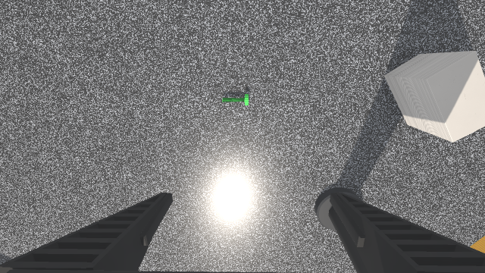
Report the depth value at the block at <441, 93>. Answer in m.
0.267
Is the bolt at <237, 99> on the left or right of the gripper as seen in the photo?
left
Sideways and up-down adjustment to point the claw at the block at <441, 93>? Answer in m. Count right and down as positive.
(+0.241, -0.031)
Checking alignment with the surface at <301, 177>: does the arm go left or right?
right
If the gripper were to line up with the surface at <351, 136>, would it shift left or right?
right
